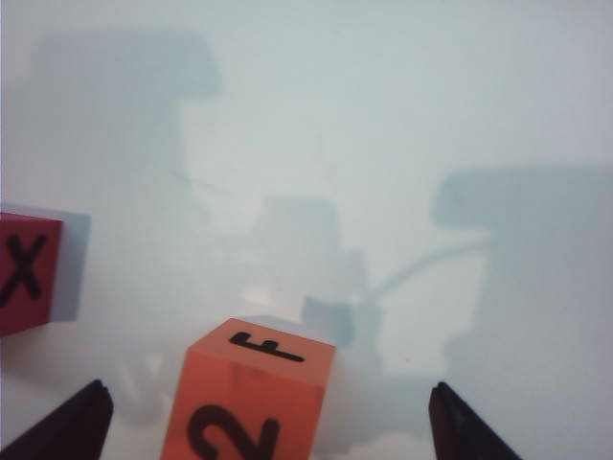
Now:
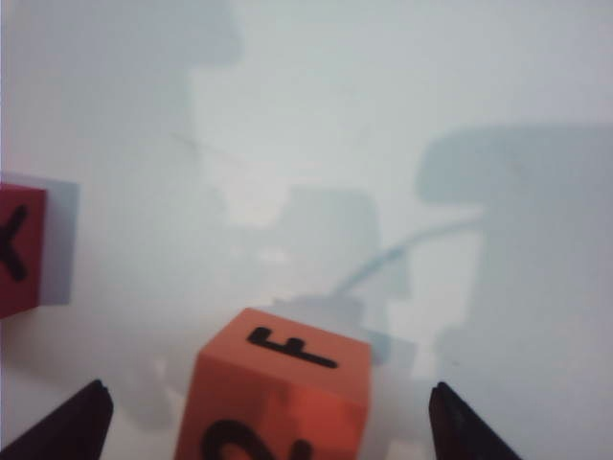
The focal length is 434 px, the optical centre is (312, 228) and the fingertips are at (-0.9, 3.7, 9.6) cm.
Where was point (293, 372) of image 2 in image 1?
[266, 364]
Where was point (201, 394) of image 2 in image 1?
[189, 384]
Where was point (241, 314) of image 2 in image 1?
[226, 323]
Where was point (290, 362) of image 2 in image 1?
[264, 357]
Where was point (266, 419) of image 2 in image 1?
[241, 402]
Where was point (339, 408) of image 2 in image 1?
[302, 391]
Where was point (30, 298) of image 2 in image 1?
[42, 315]
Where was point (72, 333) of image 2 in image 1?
[78, 345]
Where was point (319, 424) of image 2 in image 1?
[285, 404]
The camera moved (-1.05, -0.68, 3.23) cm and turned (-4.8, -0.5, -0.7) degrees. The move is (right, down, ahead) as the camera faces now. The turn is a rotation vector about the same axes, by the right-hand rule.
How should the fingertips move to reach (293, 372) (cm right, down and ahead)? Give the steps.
In image 1: (266, 364)
Lens distortion: small
Corrected for the turn = (266, 364) rotated by (4.8, 0.5, 0.7) degrees = (269, 324)
Disparity in y = 324 − 372 = -48 px
Pixels from centre = 324 − 228 = 96 px
Depth = (focal length × move down − pixels from centre × move ahead) ÷ disparity = (434 × (-0.68) − 96 × 3.23) ÷ (-48) = (-295.12 − 310.08) ÷ (-48) = -605.2 ÷ (-48) = 12.6 cm
Right of the camera = (x − centre x) × depth ÷ focal length = (293 − 312) × 12.6 ÷ 434 = -0.6 cm
Down from the camera = (y − centre y) × depth ÷ focal length = (372 − 228) × 12.6 ÷ 434 = 4.2 cm
Offset = (right, down, depth) − fingertips = (-0.6, 4.2, 12.6) − (-0.9, 3.7, 9.6) = (0.3, 0.5, 3.0) cm
Between the fingers? no
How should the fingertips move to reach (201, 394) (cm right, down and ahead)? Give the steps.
In image 1: (189, 384)
Lens distortion: small
Corrected for the turn = (189, 384) rotated by (4.8, 0.5, 0.7) degrees = (195, 342)
Disparity in y = 342 − 394 = -52 px
Pixels from centre = 342 − 228 = 114 px
Depth = (focal length × move down − pixels from centre × move ahead) ÷ disparity = (434 × (-0.68) − 114 × 3.23) ÷ (-52) = (-295.12 − 368.22) ÷ (-52) = -663.34 ÷ (-52) = 12.8 cm
Right of the camera = (x − centre x) × depth ÷ focal length = (201 − 312) × 12.8 ÷ 434 = -3.3 cm
Down from the camera = (y − centre y) × depth ÷ focal length = (394 − 228) × 12.8 ÷ 434 = 4.9 cm
Offset = (right, down, depth) − fingertips = (-3.3, 4.9, 12.8) − (-0.9, 3.7, 9.6) = (-2.4, 1.2, 3.2) cm
Between the fingers? no
